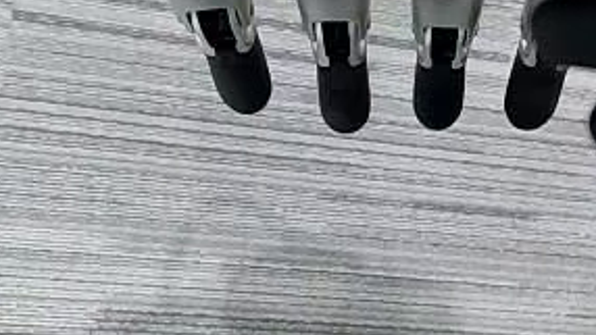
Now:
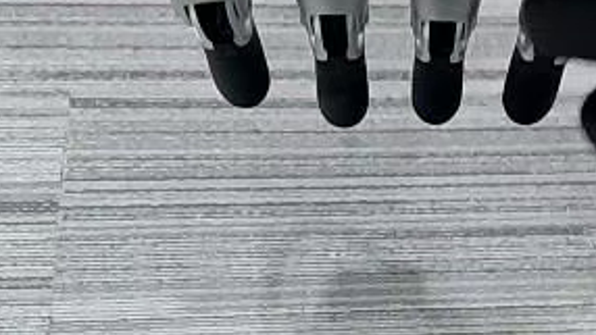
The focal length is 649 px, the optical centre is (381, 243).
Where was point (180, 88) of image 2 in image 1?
[135, 16]
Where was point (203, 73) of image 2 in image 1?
[162, 7]
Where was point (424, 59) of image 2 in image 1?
on the gripper
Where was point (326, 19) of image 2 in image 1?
on the gripper
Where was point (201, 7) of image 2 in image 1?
on the gripper
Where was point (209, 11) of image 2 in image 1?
on the gripper
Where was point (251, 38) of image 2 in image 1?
on the gripper
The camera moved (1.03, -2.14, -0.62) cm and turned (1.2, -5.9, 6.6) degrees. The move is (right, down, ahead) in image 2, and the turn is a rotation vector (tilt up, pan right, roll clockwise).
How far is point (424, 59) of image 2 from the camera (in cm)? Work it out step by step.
In image 1: it moves with the camera, so can't triangulate
Depth ≈ 18.5 cm
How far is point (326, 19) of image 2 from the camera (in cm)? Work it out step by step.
In image 1: it moves with the camera, so can't triangulate
Depth ≈ 15.8 cm
